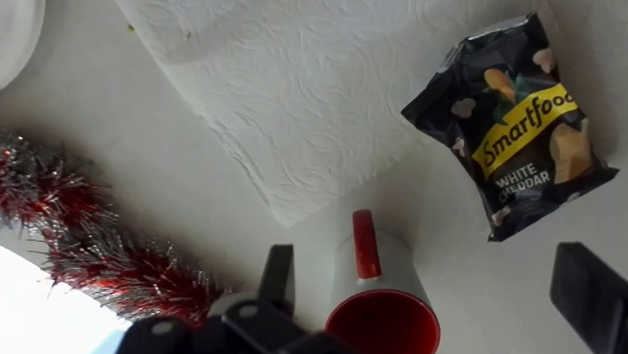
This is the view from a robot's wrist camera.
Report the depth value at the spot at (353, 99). The depth is 40.4 centimetres.
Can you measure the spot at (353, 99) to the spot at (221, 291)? About 22.7 centimetres.
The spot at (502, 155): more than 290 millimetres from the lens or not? Yes
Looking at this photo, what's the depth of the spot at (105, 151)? It's roughly 43.6 centimetres from the lens.
